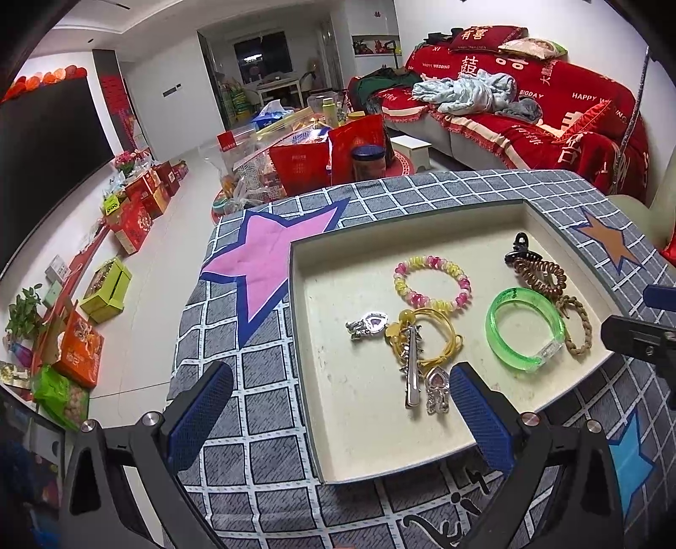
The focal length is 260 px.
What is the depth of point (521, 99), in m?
1.01
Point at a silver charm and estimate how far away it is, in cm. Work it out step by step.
Location: (372, 323)
Endpoints: (350, 333), (387, 316)
Apparent size = sqrt((387 - 350)^2 + (333 - 316)^2) = 41 px
Real size ≈ 3.4 cm
Depth = focal length * real size / apparent size = 260 * 3.4 / 41 = 21.6 cm
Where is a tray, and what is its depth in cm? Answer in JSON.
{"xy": [362, 431], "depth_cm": 15.8}
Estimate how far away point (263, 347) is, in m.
0.22
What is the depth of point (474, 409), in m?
0.08
